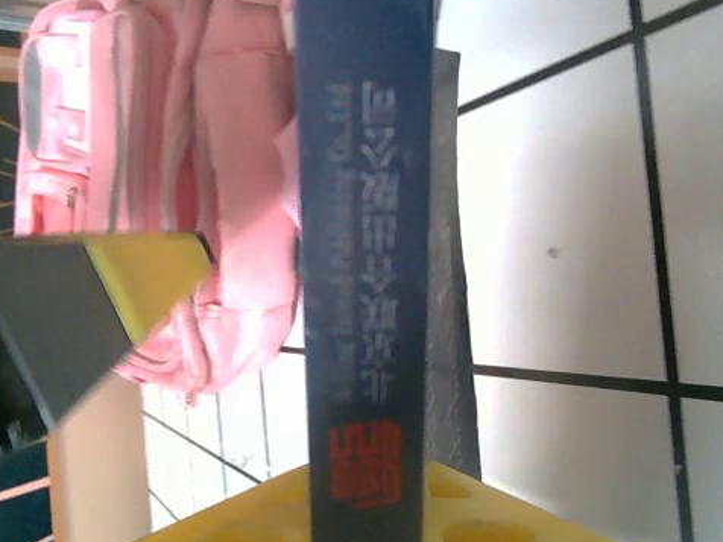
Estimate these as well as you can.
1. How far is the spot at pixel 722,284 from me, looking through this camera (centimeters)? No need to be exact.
15 cm, roughly.
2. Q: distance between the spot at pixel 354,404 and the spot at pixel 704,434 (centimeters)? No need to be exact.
Just about 15 cm.
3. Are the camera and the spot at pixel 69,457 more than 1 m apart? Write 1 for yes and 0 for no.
0
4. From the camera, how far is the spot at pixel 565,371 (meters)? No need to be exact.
0.20 m from the camera.
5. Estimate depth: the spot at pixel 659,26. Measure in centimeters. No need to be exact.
Close to 16 cm.
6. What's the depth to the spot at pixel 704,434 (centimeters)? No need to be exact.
It's 16 cm away.
